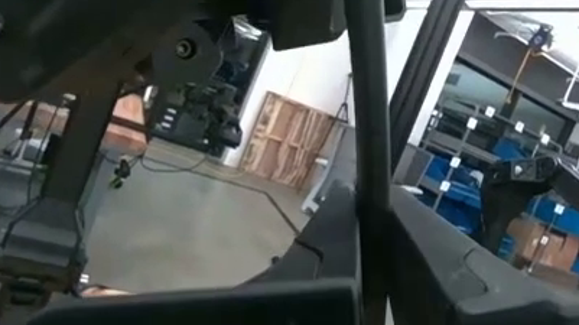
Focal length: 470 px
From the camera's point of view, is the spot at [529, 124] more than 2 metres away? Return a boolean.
True
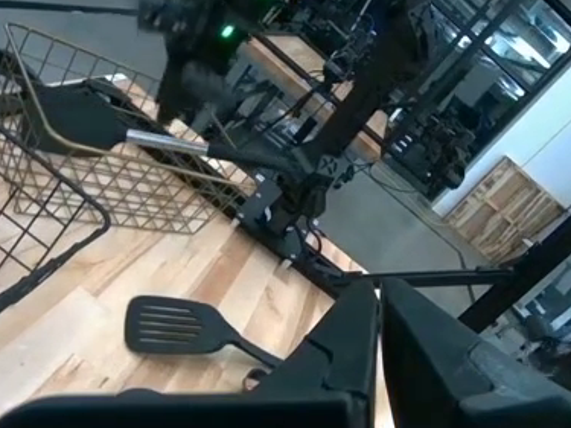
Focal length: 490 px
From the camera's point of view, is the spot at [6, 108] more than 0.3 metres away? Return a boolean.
True
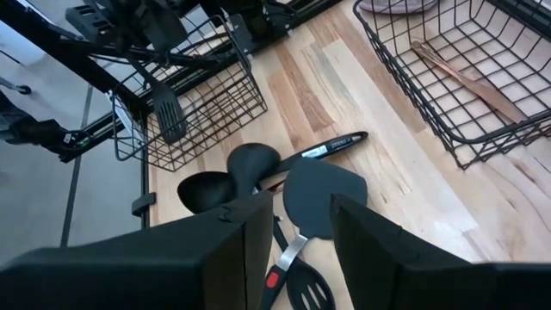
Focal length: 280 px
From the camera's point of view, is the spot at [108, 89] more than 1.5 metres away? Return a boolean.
False
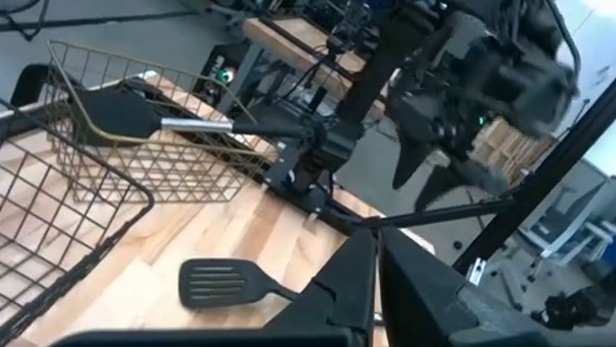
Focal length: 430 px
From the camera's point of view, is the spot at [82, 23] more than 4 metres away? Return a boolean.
False
